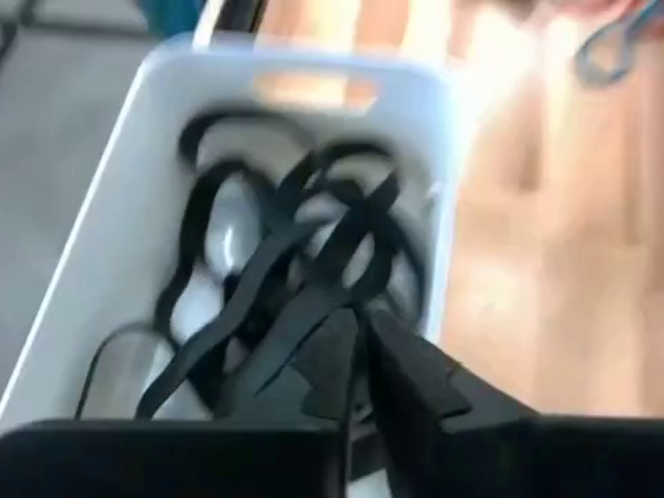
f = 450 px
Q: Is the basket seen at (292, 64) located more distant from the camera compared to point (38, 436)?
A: Yep
